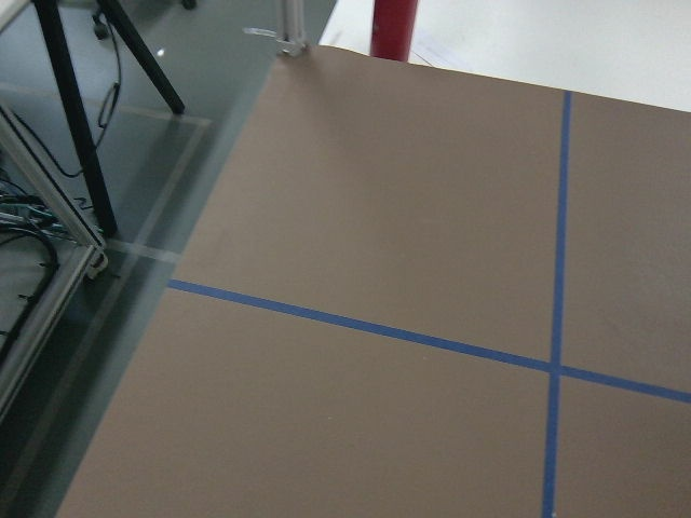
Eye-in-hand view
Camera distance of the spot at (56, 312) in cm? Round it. about 131 cm
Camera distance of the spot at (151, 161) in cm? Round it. about 171 cm
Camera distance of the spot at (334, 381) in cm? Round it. about 48 cm
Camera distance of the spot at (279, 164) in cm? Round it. about 62 cm
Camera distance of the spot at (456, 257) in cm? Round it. about 55 cm
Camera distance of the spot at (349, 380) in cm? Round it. about 48 cm
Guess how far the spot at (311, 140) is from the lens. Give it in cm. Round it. about 64 cm
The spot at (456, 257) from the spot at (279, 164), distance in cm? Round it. about 24 cm
